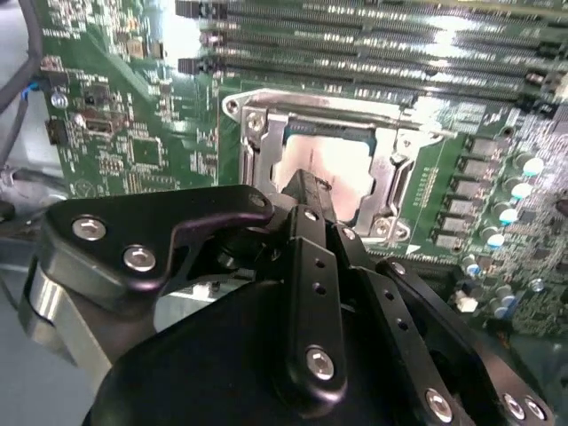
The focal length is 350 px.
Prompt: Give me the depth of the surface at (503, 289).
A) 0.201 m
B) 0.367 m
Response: A)

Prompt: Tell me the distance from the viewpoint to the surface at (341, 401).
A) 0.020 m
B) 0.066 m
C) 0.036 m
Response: B)

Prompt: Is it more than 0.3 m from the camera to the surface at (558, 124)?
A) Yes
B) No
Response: B)

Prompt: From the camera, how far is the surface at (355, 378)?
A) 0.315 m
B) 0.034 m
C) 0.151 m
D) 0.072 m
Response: D)

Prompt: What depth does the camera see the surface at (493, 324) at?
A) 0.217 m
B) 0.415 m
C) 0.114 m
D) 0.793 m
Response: A)

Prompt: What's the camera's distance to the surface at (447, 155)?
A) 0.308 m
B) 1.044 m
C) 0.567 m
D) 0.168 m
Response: D)

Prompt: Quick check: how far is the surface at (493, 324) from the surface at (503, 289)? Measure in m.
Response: 0.031 m

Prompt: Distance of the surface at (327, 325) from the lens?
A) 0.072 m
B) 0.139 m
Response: A)

